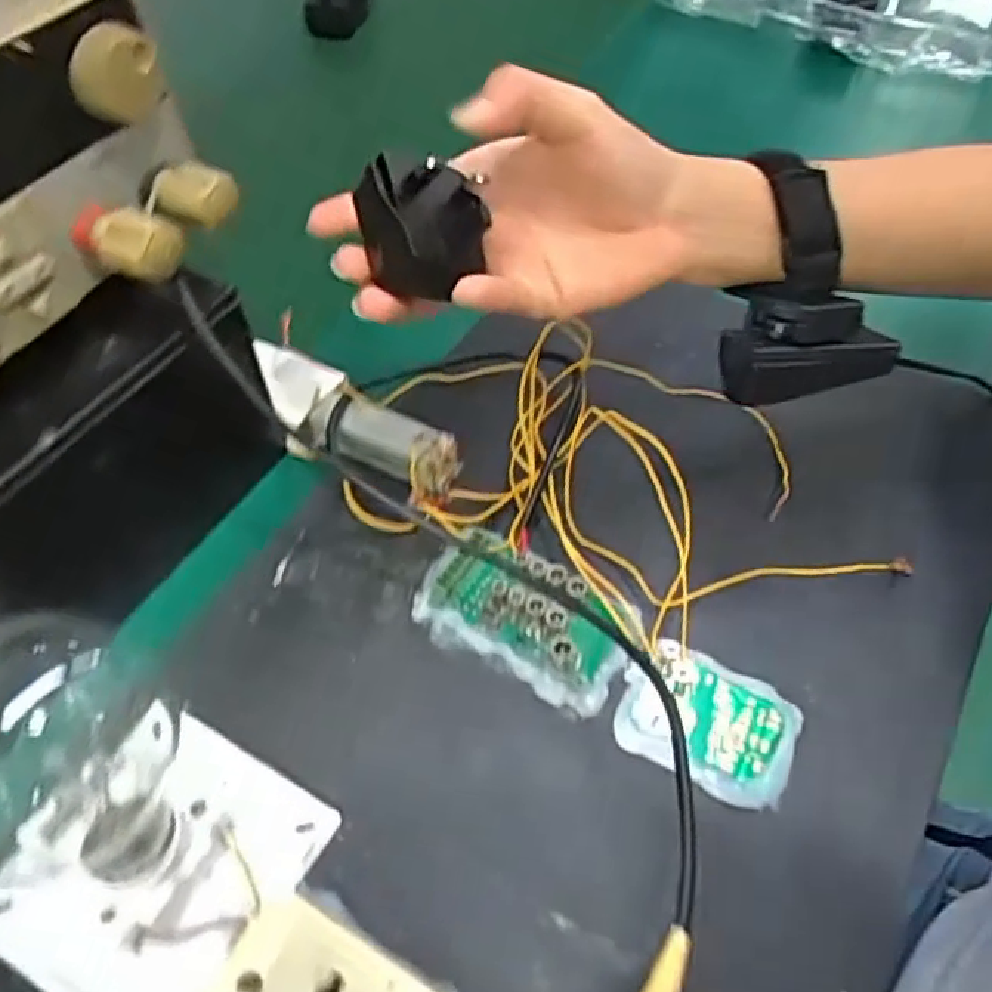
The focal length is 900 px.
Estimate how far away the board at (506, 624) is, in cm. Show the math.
Endpoints: (428, 567), (622, 672)
Physical size ≈ 9.1 cm
Size in pixels = √((622 - 428)² + (672 - 567)²) = 221 px
Distance = focal length × physical size / size in pixels = 900 × 9.1 / 221 = 37.1 cm
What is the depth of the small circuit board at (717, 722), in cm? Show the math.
Endpoints: (624, 678), (794, 759)
Physical size ≈ 7.4 cm
Size in pixels = √((794 - 624)² + (759 - 678)²) = 188 px
Distance = focal length × physical size / size in pixels = 900 × 7.4 / 188 = 35.4 cm
